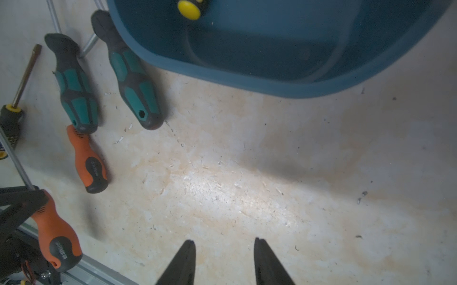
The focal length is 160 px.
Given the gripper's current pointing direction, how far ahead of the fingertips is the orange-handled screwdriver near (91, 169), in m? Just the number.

0.096

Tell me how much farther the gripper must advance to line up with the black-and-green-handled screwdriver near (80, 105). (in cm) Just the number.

11.0

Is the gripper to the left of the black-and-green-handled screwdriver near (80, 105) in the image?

no

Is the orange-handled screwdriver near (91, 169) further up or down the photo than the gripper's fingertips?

up

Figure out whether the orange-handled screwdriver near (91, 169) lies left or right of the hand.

left

